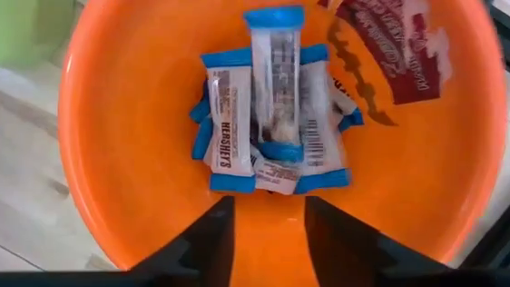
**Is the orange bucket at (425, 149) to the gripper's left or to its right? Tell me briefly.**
Going by the photo, right.

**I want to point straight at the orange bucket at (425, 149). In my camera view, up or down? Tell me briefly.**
Needs to go up.

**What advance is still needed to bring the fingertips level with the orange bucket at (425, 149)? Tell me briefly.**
Estimated 3.7 centimeters.

